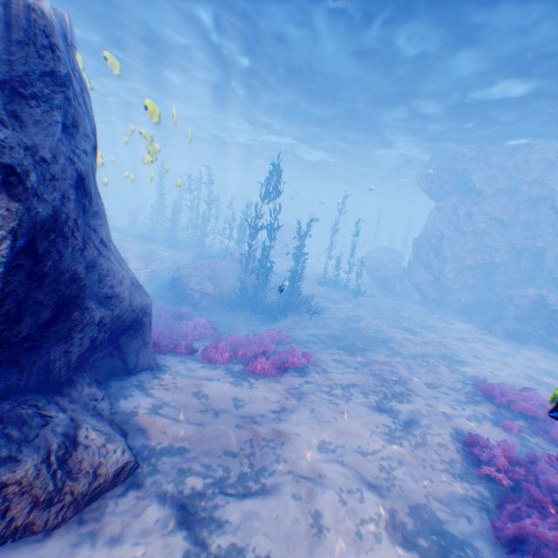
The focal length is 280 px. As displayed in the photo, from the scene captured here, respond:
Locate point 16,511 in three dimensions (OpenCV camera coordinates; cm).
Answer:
(-277, 244, 294)

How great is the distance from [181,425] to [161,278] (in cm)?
1522

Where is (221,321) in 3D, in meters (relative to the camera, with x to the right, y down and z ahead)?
(-3.10, 2.29, 15.14)

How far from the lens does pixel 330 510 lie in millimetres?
4434

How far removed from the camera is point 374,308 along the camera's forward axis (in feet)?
60.6

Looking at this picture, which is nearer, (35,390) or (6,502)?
(6,502)

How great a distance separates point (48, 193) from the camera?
10.9 ft

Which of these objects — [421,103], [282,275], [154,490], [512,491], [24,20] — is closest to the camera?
[24,20]

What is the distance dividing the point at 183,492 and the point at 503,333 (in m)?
19.9

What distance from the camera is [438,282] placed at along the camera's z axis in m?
21.4

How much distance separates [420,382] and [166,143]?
1840 inches

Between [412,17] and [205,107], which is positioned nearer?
[412,17]

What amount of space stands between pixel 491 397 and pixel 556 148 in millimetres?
20400

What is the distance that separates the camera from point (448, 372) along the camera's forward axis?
10.5 m

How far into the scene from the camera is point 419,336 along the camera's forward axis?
14141mm

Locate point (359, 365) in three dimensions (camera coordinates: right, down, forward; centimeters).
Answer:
(284, 306, 984)

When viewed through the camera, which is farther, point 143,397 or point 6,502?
point 143,397

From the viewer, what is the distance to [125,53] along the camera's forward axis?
1755cm

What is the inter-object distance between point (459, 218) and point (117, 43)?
25.4 meters

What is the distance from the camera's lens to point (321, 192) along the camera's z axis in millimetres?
64500

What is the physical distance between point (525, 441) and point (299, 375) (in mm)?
5974

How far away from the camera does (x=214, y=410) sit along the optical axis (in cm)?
611

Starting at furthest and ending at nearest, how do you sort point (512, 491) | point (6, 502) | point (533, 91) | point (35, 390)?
point (533, 91) > point (512, 491) > point (35, 390) > point (6, 502)
